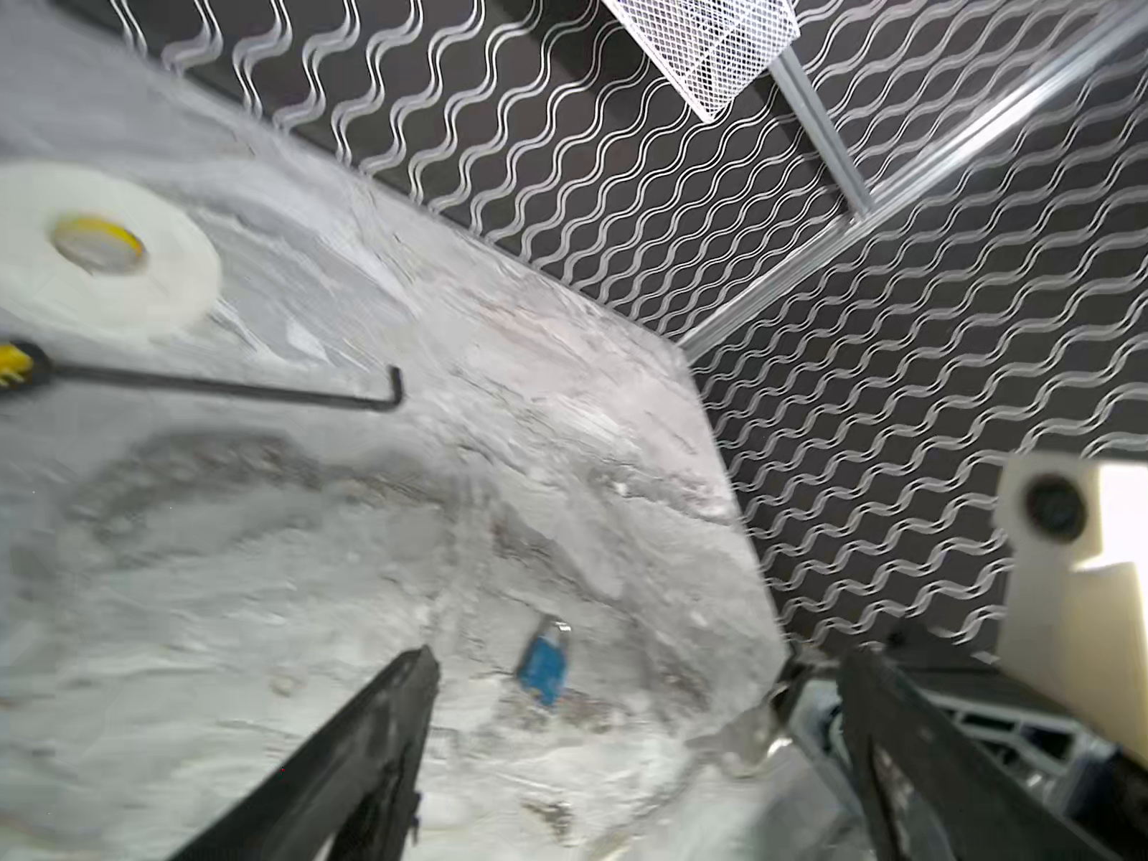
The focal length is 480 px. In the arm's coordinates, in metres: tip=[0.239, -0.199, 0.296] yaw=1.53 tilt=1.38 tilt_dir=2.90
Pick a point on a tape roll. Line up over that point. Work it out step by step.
Tape roll: pixel (90, 252)
Where the gripper would land: (199, 853)
Error right in the image ≈ -0.209 m
Error up in the image ≈ 0.250 m
Image right, in the arm's axes = (cos(yaw), sin(yaw)) = (cos(1.53), sin(1.53)) = (0.041, 0.999)
Image up, in the arm's axes = (-sin(yaw), cos(yaw)) = (-0.999, 0.041)
Move = error right * image right + error up * image up = -0.209 * (0.041, 0.999) + 0.250 * (-0.999, 0.041) = (-0.258, -0.199) m
New position = tip + move = (0.239, -0.199) + (-0.258, -0.199) = (-0.019, -0.398) m
Length of the move = sqrt((-0.258)^2 + (-0.199)^2) = 0.326 m
Already lined up (within 0.02 m)? 0.326 >= 0.02, so no
